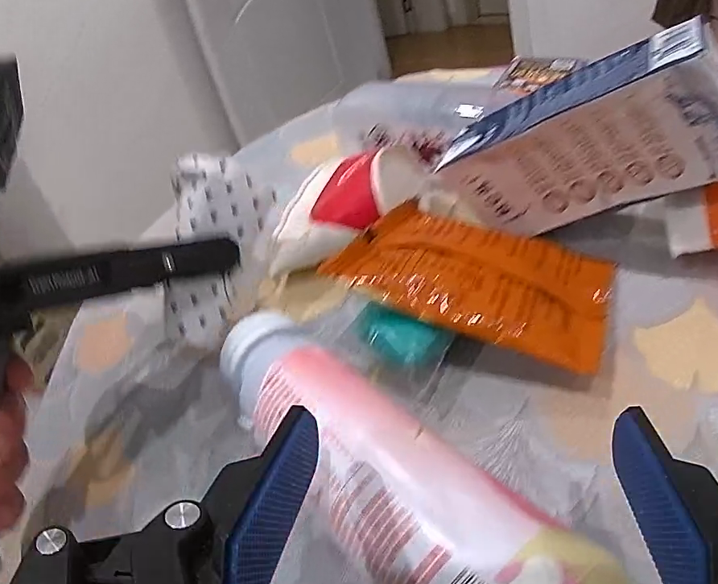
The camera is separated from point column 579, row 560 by 0.3ft.
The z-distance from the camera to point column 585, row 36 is 4.7ft.
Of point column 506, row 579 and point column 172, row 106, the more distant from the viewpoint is point column 172, row 106.
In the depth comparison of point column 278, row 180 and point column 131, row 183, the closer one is point column 278, row 180.
